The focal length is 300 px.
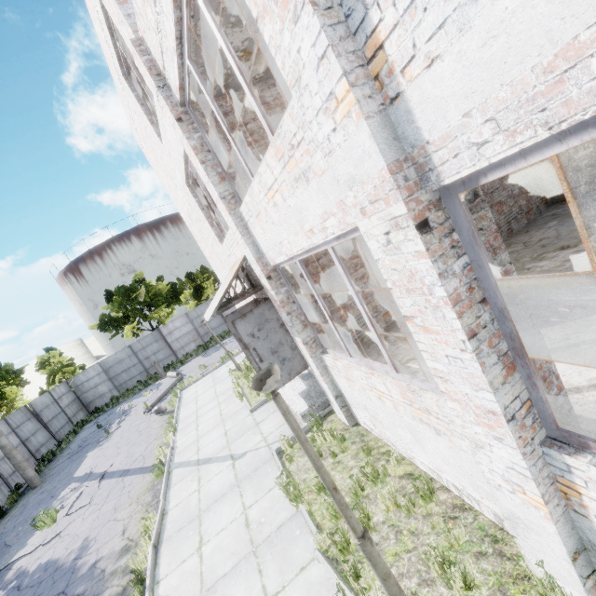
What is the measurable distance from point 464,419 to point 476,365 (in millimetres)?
830

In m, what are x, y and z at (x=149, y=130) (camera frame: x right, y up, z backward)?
(-4.95, 5.57, -9.93)

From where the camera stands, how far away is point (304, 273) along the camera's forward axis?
5156mm

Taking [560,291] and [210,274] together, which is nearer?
[560,291]

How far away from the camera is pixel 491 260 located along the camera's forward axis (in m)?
2.27

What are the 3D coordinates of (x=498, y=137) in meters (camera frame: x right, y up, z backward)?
(1.02, 0.82, -1.52)

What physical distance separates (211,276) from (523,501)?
37653mm

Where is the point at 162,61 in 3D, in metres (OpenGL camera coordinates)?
(-2.38, 4.15, -5.24)

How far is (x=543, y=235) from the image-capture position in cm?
822

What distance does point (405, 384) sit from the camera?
159 inches

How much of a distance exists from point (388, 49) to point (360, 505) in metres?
5.41

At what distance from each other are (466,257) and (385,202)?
720mm

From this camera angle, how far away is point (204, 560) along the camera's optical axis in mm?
5547

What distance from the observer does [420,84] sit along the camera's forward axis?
1709 millimetres

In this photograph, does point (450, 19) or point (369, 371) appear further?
point (369, 371)

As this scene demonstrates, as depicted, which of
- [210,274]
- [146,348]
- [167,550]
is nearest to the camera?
[167,550]

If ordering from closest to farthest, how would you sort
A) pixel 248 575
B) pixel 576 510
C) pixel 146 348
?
pixel 576 510 → pixel 248 575 → pixel 146 348

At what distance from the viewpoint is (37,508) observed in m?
12.3

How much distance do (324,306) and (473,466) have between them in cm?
298

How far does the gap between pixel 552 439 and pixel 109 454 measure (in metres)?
17.0

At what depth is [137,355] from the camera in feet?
93.0

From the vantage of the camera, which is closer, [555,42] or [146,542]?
[555,42]

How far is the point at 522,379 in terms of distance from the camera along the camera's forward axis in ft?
7.72
